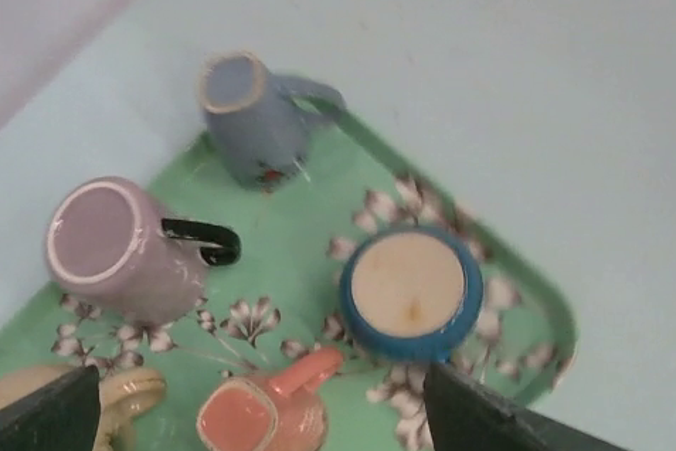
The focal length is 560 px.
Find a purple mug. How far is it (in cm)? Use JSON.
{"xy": [119, 254], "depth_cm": 34.6}
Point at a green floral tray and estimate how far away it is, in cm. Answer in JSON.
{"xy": [268, 308], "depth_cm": 40.1}
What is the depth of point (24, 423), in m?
0.103
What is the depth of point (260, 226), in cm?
41.8
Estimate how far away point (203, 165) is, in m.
0.445
